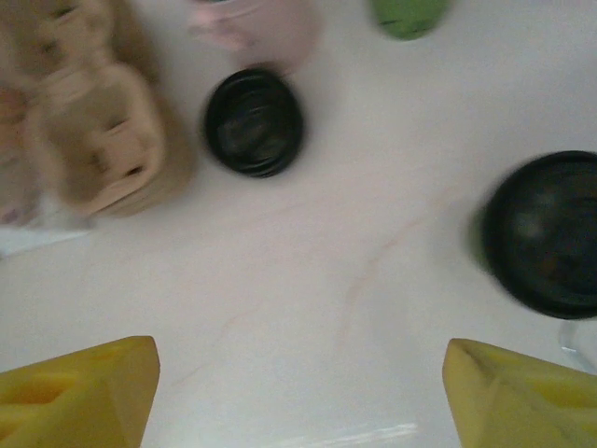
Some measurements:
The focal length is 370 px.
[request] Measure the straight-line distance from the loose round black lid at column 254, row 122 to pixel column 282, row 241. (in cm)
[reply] 10.9 cm
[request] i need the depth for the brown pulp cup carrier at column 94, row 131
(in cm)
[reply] 31.3 cm
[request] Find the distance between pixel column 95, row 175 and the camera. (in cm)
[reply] 31.3 cm
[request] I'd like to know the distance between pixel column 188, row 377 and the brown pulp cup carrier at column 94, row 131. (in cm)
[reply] 24.0 cm
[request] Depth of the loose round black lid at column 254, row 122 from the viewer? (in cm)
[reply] 32.4 cm
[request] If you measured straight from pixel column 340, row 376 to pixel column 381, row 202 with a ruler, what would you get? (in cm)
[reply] 15.6 cm
